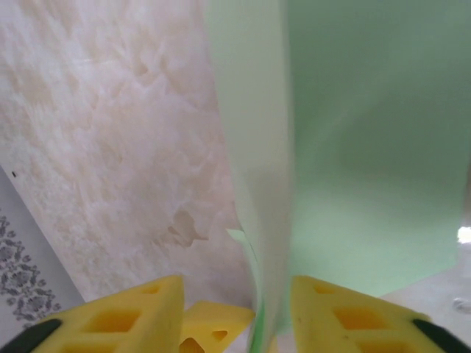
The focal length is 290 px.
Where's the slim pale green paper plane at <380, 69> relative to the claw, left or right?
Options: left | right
right
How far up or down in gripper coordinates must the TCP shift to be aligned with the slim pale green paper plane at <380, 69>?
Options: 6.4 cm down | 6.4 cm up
6.4 cm up
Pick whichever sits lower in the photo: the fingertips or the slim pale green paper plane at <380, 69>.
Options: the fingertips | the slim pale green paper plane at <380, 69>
the fingertips
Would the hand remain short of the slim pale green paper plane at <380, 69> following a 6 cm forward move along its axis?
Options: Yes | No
No
